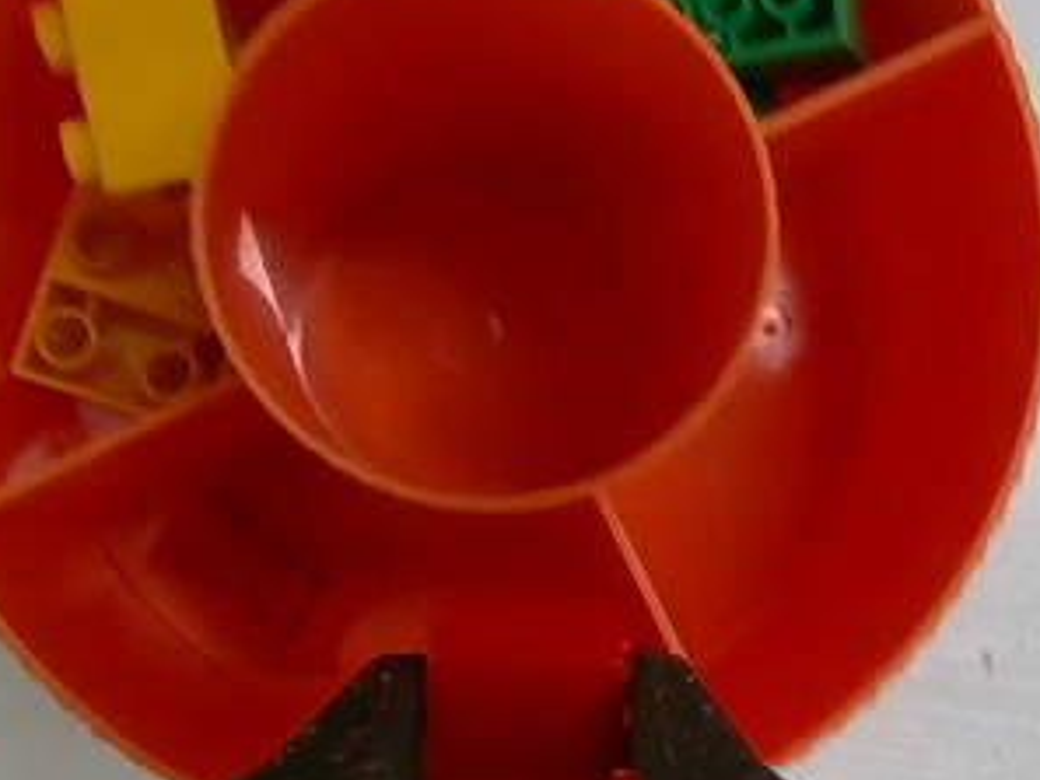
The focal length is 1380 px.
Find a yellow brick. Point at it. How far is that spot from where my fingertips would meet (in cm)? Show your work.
Where the fingertips would meet: at (523, 683), depth ≈ 14.9 cm
Yellow brick: at (134, 26), depth ≈ 17.5 cm
Forward = object depth - fingertip depth = 17.5 - 14.9 = 2.6 cm
Right of the fingertips ≈ -5.1 cm
Down from the fingertips ≈ -8.1 cm
Total distance = √(forward² + right² + down²) = √(2.6² + (-5.1)² + (-8.1)²) = 9.9 cm
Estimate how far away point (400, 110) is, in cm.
18.1
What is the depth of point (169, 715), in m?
0.177
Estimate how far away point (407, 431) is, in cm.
23.9
